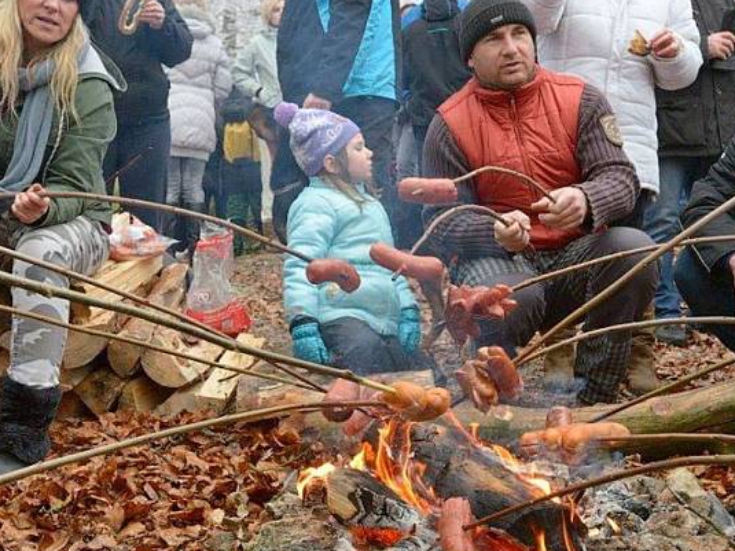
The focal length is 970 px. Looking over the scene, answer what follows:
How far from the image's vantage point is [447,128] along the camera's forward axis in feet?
14.7

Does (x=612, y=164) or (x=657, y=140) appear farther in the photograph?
(x=657, y=140)

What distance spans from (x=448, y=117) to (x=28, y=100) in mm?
1840

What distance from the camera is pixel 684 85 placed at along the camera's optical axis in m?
5.36

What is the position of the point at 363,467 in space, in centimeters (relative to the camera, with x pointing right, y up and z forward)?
(-1, -60, 301)

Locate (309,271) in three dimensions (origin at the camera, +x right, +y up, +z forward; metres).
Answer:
(-0.21, 0.01, 3.51)

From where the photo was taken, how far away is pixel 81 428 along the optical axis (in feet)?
15.2

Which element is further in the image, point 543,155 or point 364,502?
point 543,155

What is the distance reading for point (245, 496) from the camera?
369 centimetres

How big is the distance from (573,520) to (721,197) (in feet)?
8.05

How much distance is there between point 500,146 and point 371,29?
65.5 inches

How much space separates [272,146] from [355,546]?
706 centimetres

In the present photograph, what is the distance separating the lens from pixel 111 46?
621 cm

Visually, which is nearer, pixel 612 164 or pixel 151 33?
pixel 612 164

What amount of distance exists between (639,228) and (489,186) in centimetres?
90

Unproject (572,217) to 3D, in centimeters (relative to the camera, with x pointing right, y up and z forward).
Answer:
(87, 25, 410)

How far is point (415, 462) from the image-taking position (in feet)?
9.92

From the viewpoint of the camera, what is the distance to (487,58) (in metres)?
4.38

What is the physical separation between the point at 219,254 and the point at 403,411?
3.61 m

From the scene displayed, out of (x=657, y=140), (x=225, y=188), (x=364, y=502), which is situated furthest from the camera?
(x=225, y=188)

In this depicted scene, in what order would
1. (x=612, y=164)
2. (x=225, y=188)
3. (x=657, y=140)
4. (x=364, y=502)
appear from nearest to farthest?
(x=364, y=502)
(x=612, y=164)
(x=657, y=140)
(x=225, y=188)

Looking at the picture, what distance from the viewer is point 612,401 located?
14.1ft

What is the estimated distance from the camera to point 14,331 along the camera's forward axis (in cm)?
409
